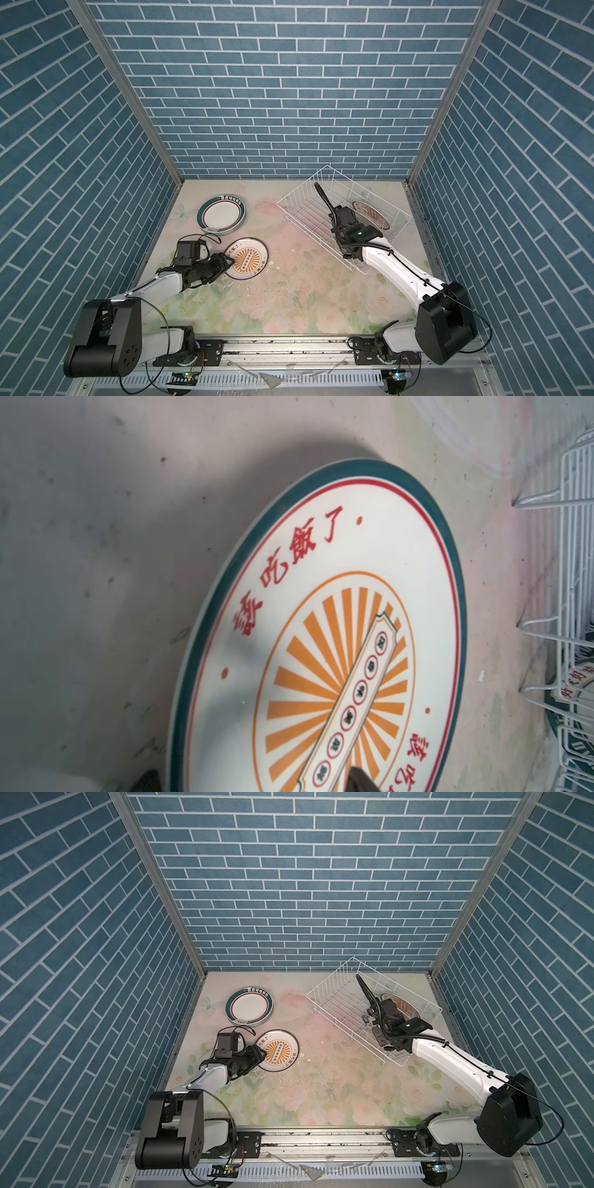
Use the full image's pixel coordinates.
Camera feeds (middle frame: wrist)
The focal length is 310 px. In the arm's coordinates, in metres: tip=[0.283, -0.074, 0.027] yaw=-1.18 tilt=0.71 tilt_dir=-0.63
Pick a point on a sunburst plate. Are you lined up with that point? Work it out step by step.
Sunburst plate: pixel (299, 550)
Spot straight below the gripper: (227, 763)
Offset right in the image ≈ 0.028 m
Offset up in the image ≈ 0.066 m
Image right, in the arm's axes = (cos(yaw), sin(yaw)) = (cos(-1.18), sin(-1.18)) = (0.381, -0.925)
Image up, in the arm's axes = (-sin(yaw), cos(yaw)) = (0.925, 0.381)
Move = offset right × image right + offset up × image up = 0.028 × (0.381, -0.925) + 0.066 × (0.925, 0.381) = (0.072, -0.001) m
Goal = tip + move = (0.283, -0.074) + (0.072, -0.001) = (0.355, -0.075) m
Distance to move = √(0.072² + (-0.001)²) = 0.072 m
Lined up (within 0.02 m)? 0.072 ≥ 0.02, so no
